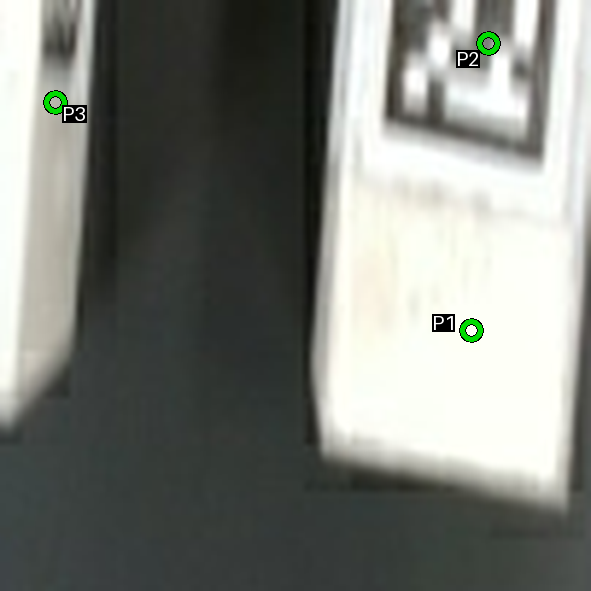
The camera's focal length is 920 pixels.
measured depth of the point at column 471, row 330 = 107 mm.
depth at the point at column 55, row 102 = 117 mm.
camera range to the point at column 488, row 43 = 106 mm.
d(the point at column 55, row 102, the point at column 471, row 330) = 54 mm.
